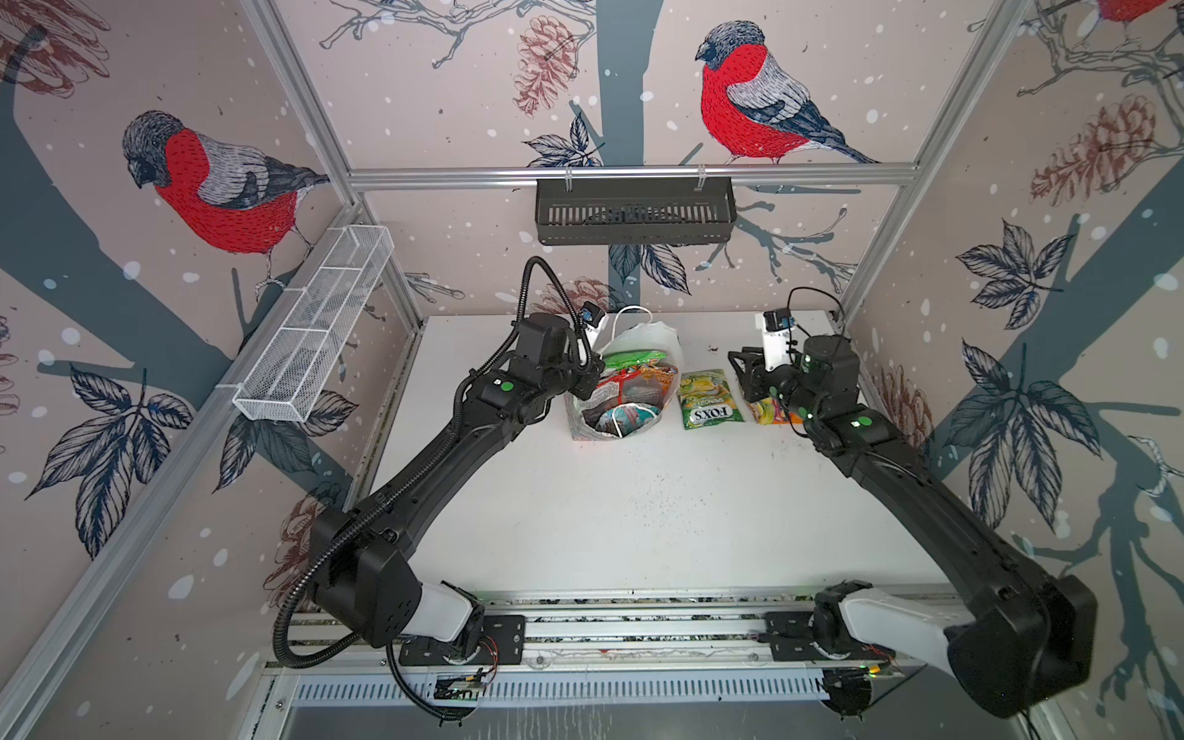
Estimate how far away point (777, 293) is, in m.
1.22
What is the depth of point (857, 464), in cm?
54.0
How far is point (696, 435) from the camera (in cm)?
100.1
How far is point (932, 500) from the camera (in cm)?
47.2
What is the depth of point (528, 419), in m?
0.57
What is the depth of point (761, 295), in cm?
123.1
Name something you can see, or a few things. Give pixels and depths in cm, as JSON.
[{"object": "black corrugated cable conduit", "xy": [513, 330], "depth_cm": 60.0}]
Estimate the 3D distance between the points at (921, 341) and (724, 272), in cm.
46.2
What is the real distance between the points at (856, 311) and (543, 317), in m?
0.97
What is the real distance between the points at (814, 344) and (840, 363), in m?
0.05
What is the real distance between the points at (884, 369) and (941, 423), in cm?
22.4
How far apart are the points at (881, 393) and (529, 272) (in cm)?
96.1
